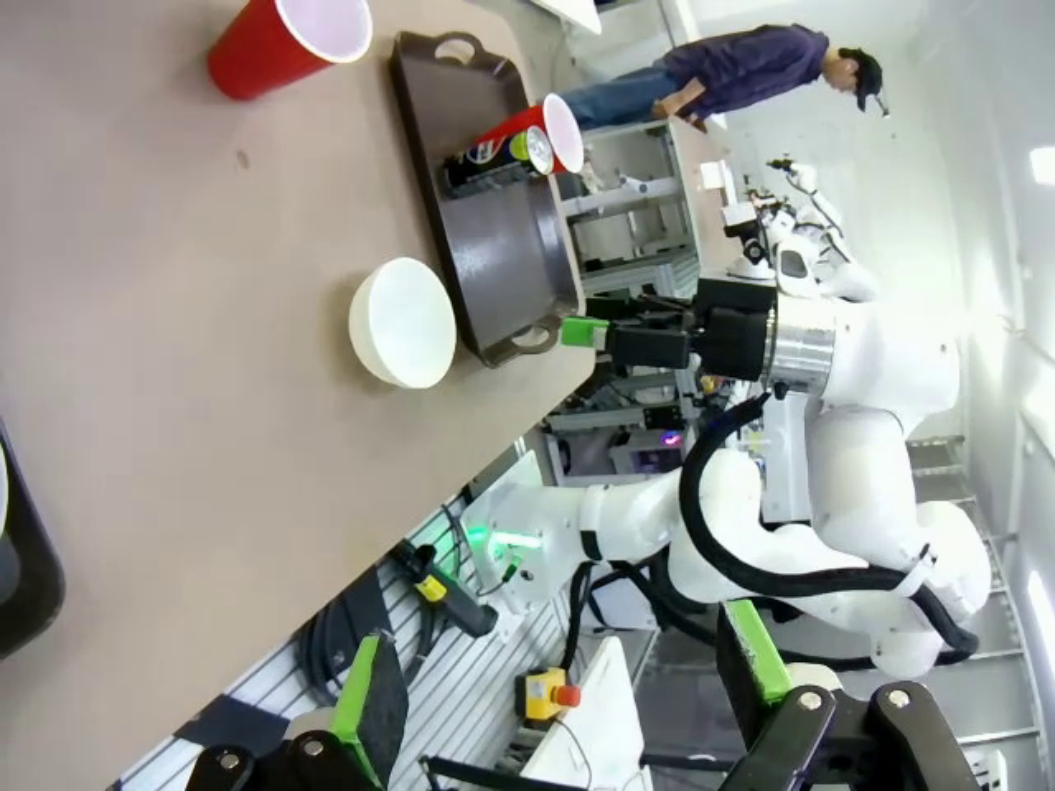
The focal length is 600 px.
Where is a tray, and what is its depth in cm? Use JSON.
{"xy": [500, 239], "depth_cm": 76.1}
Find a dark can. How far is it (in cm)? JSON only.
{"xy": [497, 163], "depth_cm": 61.5}
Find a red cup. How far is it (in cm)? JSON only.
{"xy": [276, 42], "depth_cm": 35.0}
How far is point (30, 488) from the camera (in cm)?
27.1
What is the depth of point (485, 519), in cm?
90.7
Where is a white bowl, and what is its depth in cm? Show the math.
Pixel: (401, 317)
Endpoints: (402, 257), (402, 386)
Apparent size = 386 − 257 = 129 px
Actual size ≈ 12.1 cm
Distance from the camera = focal length × actual size ÷ apparent size = 600 × 12.1 ÷ 129 = 56.3 cm
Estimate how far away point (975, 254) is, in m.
3.169
